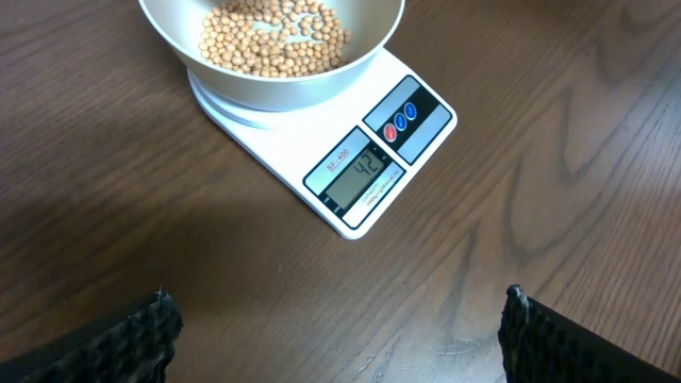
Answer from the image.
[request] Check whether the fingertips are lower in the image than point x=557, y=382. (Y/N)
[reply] N.
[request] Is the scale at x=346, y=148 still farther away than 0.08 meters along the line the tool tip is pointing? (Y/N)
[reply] Y.
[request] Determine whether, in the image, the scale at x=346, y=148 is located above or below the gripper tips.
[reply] Above.
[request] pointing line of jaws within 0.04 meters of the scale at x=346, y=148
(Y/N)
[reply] Y.
